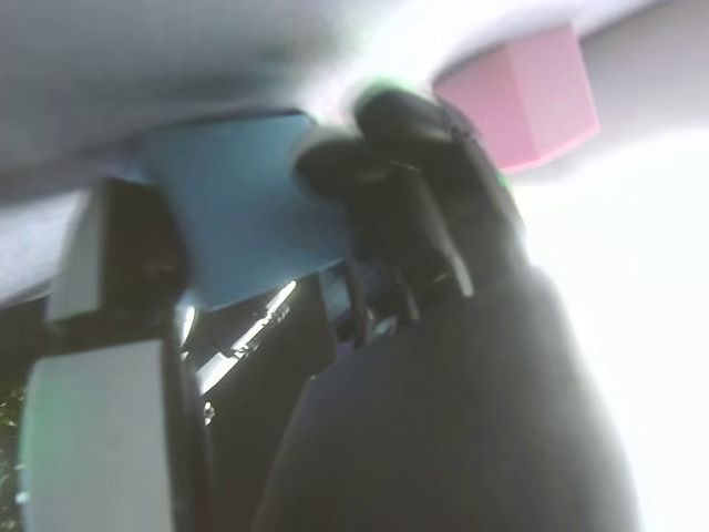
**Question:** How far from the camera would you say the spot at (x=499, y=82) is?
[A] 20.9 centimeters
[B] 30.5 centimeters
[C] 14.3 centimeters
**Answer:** A

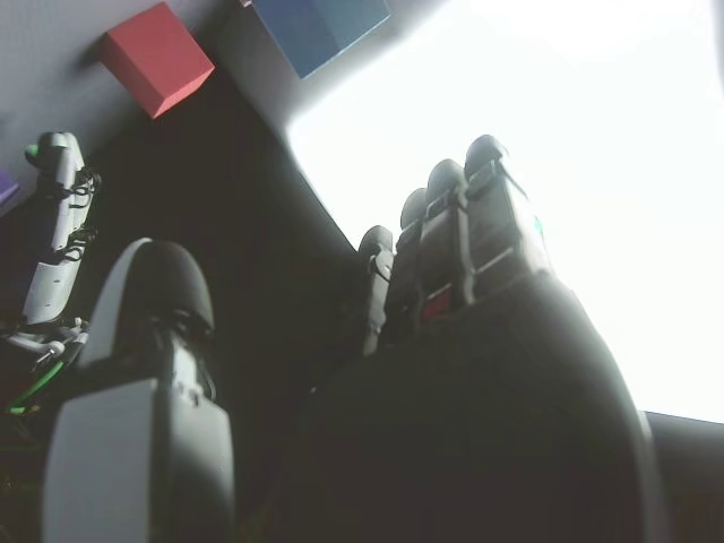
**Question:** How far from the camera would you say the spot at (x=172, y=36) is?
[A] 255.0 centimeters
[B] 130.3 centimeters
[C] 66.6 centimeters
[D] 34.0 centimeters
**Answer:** D

